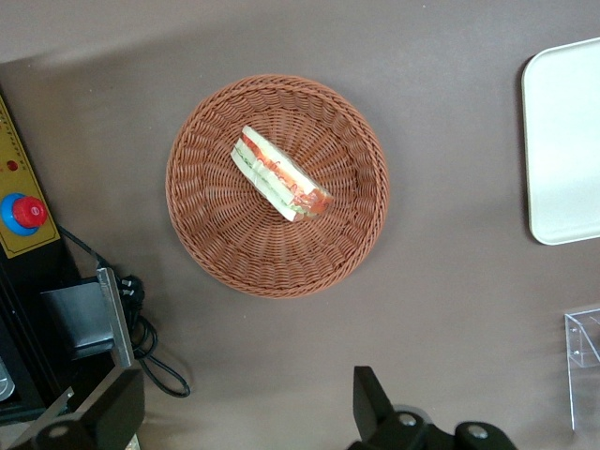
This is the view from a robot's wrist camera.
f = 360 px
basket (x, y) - (202, 239)
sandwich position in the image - (278, 172)
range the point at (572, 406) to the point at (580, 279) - 224 mm
